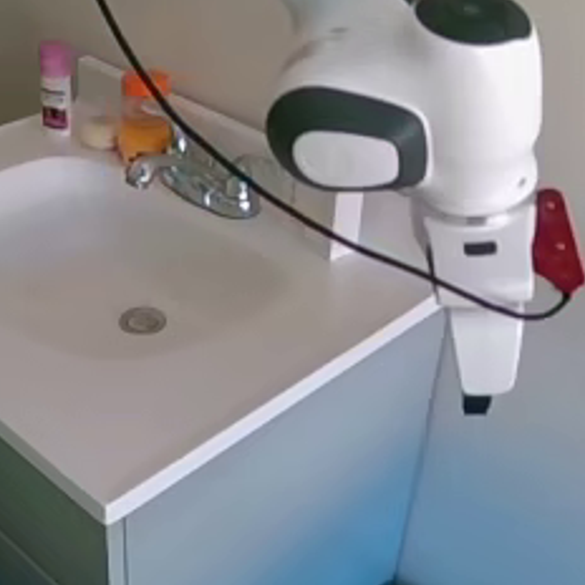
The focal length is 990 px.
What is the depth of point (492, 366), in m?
0.663
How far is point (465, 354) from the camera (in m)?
0.659
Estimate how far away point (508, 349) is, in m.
0.653
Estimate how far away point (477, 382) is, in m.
0.673
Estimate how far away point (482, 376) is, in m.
0.669
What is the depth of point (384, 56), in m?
0.594
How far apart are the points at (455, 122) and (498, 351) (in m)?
0.158
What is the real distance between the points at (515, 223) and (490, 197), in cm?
2.7
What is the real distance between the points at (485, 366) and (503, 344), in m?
0.022
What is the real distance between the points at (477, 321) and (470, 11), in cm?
19.7
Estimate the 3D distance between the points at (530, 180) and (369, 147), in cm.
11.6
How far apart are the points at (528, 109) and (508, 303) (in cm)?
12.6
